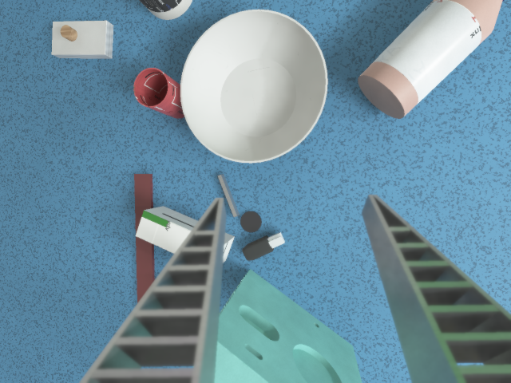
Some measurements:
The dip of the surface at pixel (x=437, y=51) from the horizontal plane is 14 degrees.
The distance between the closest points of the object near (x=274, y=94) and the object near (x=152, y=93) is 5 millimetres.
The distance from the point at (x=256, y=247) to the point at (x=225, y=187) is 74 millimetres.
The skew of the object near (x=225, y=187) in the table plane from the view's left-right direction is 68 degrees.
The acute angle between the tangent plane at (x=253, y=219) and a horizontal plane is 0 degrees.
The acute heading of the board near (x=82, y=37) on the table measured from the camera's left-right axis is 5 degrees.
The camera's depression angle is 78 degrees.
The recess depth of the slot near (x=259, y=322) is 10 millimetres.
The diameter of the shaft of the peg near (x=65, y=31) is 14 millimetres.
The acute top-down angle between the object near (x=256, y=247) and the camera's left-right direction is 27 degrees.
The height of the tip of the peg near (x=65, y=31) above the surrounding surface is 9 millimetres.
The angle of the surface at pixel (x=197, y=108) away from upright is 37 degrees.
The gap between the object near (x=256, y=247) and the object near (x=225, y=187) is 32 millimetres.
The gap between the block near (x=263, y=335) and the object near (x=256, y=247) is 13 millimetres.
